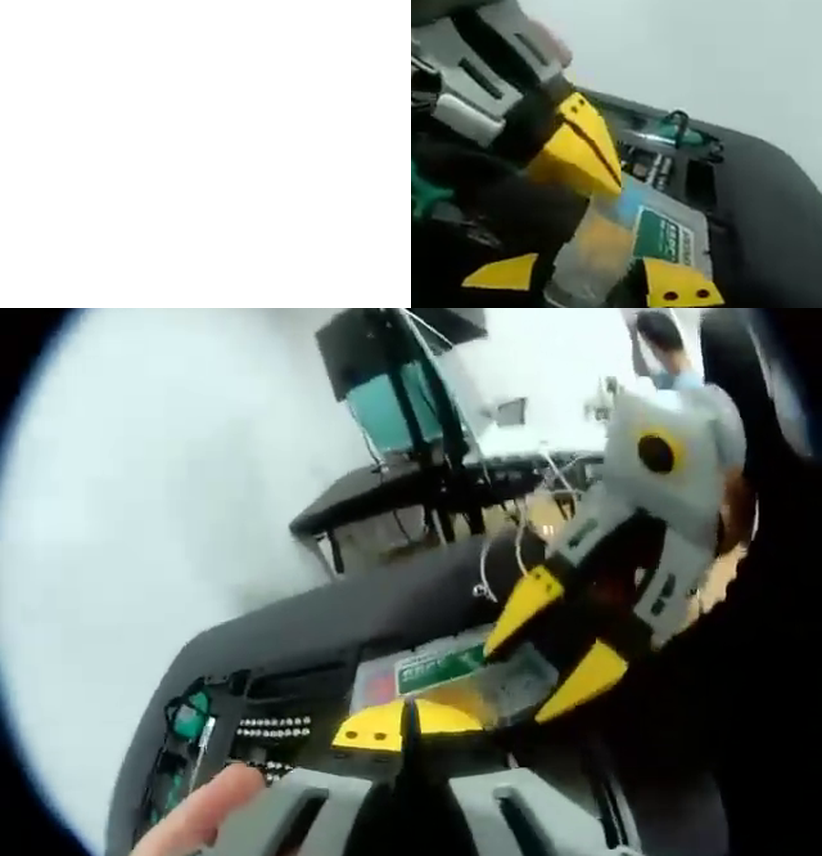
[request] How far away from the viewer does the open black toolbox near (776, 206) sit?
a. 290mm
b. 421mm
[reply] a. 290mm
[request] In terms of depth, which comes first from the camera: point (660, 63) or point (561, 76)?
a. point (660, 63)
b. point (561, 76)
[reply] b. point (561, 76)
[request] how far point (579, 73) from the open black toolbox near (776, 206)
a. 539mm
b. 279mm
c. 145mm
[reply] a. 539mm
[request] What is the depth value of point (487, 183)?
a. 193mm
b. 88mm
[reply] a. 193mm
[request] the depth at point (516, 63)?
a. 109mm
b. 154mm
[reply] b. 154mm
